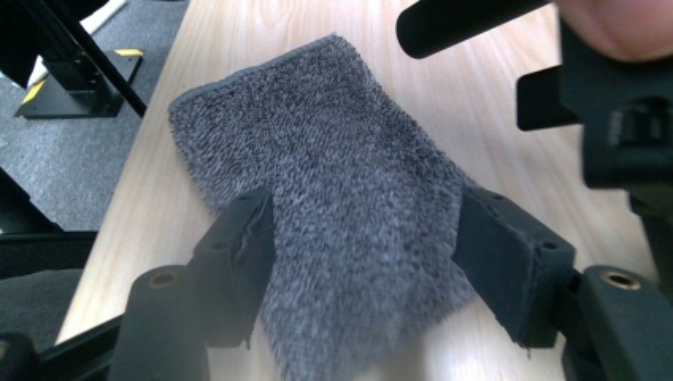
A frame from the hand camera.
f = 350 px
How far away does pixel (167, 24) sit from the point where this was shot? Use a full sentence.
In camera coordinates, pixel (167, 24) has a depth of 147.3 cm.
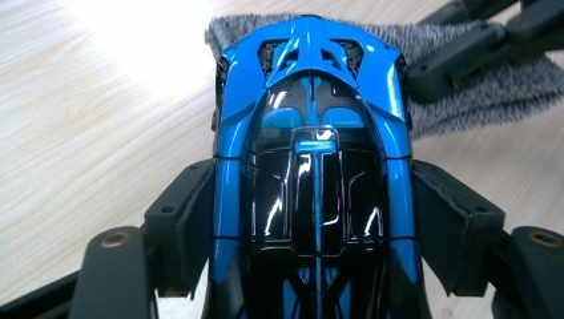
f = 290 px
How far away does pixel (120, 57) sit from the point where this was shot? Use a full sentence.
In camera coordinates, pixel (120, 57) has a depth of 24.8 cm.
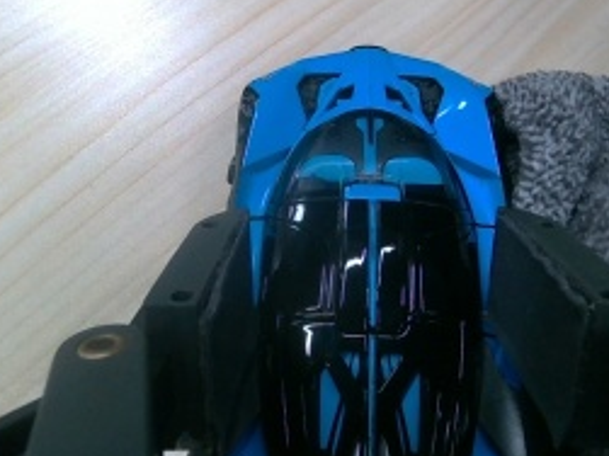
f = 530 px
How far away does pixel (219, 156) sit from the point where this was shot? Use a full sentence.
In camera coordinates, pixel (219, 156) has a depth of 15.7 cm.
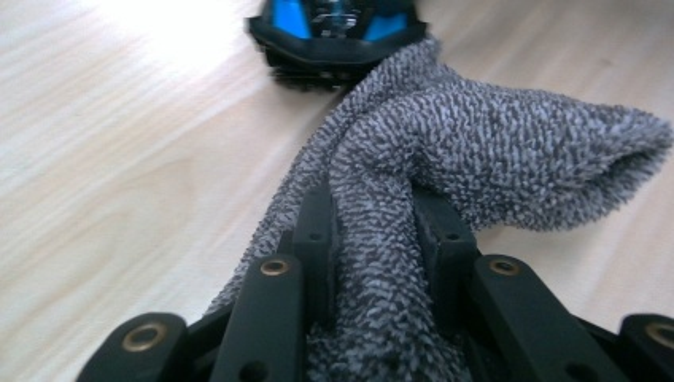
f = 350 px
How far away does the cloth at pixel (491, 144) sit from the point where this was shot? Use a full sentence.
In camera coordinates, the cloth at pixel (491, 144) has a depth of 8.5 cm.
